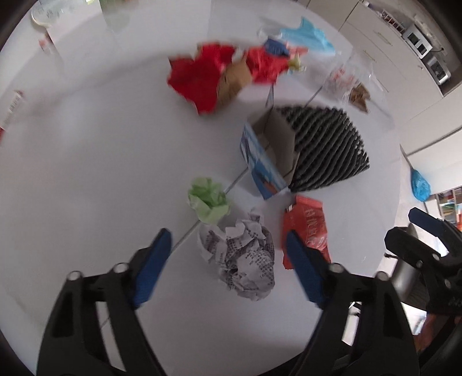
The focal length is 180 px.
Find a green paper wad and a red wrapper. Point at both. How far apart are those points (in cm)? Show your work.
Green paper wad: at (209, 199), depth ≈ 13.6 cm
Red wrapper: at (305, 228), depth ≈ 14.3 cm
Difference in the image plane ≈ 8.7 cm
Depth difference = 14.3 - 13.6 = 0.7 cm
Straight-line distance = √(difference in the image plane² + depth difference²) = √(8.7² + 0.7²) = 8.7 cm
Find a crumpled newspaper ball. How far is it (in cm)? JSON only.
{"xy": [242, 256], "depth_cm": 11.6}
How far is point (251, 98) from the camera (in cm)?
18.7
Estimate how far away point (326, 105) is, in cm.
20.7
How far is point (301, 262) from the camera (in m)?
0.082
